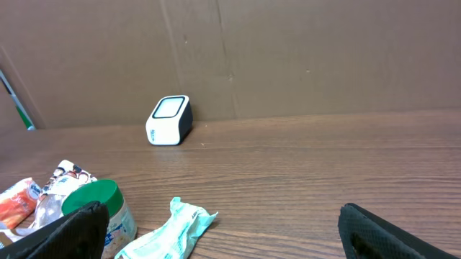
- the green packet fingertip range: 220 mm
